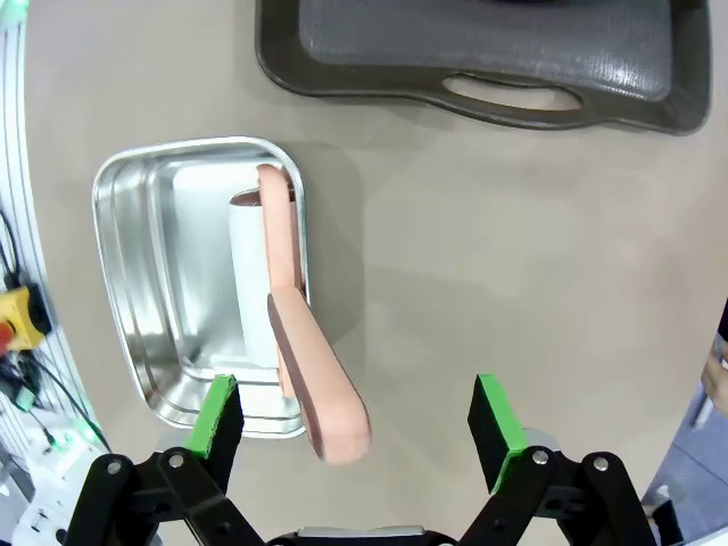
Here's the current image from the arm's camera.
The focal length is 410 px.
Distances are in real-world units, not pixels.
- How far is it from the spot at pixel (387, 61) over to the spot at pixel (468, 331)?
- 18.5cm
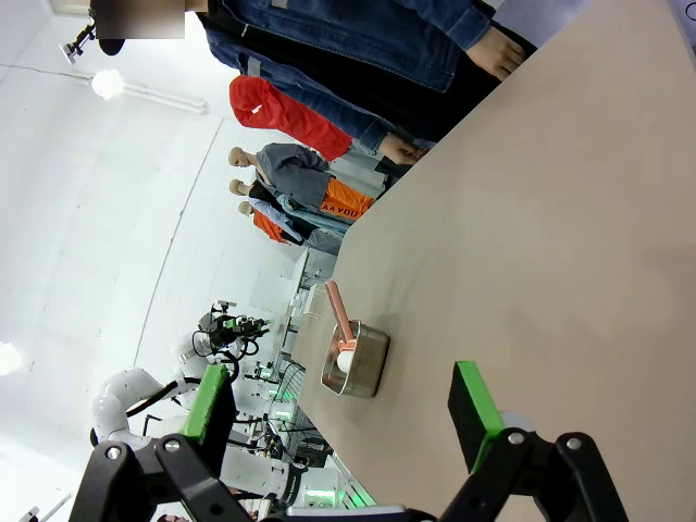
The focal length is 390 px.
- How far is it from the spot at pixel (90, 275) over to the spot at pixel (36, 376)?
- 120.2cm
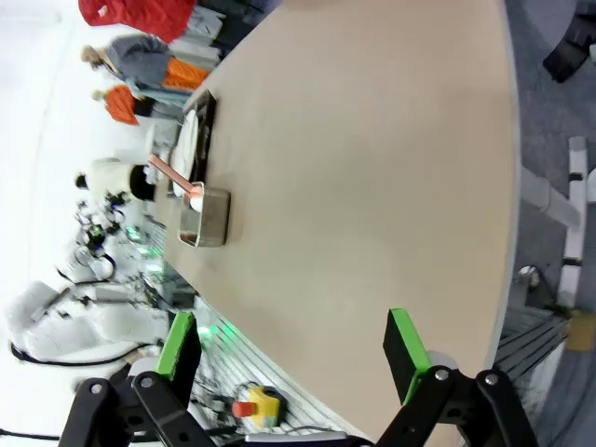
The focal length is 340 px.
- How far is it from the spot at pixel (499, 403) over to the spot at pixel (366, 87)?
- 31.8cm
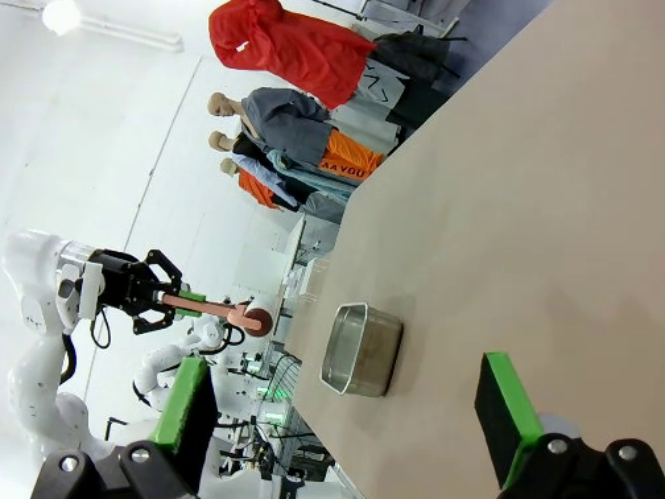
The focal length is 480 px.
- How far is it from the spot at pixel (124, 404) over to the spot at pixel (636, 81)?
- 408.8cm
